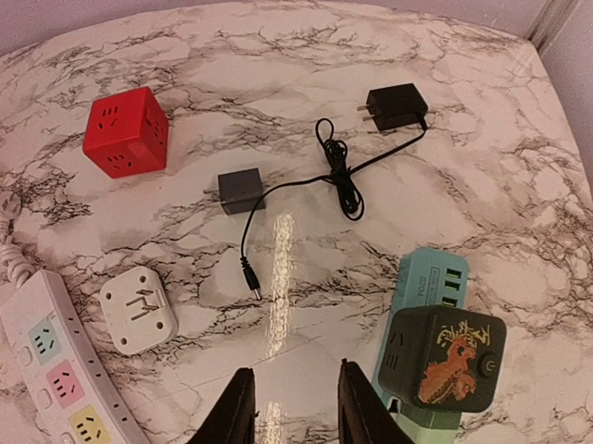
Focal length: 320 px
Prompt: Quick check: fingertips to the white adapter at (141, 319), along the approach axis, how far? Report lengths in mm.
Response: 106 millimetres

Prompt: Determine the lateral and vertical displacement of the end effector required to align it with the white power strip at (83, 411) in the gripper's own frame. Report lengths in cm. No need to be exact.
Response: left: 16 centimetres, then down: 13 centimetres

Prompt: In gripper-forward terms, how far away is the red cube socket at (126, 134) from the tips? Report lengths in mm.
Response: 176 millimetres

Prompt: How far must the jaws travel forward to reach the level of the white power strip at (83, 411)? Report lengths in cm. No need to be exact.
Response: 4 centimetres

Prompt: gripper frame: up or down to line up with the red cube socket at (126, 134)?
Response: up

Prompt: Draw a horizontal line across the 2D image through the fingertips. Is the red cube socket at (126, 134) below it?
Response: no

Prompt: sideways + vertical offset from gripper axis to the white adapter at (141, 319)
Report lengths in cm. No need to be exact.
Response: left: 12 centimetres, then down: 8 centimetres

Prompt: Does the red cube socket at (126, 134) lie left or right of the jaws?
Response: left

